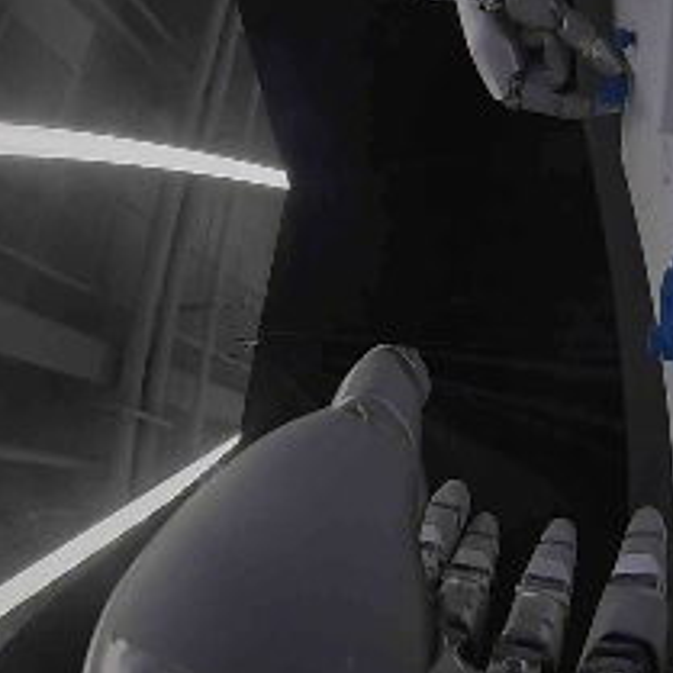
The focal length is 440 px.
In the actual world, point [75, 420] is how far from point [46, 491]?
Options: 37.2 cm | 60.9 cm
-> 37.2 cm
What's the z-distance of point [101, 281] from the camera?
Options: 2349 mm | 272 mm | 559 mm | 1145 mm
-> 2349 mm
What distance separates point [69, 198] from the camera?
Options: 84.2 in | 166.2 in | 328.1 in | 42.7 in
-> 84.2 in
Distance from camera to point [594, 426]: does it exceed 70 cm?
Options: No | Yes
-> Yes
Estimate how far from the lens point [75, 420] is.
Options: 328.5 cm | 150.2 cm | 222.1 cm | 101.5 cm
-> 222.1 cm
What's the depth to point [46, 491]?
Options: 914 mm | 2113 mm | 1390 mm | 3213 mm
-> 2113 mm
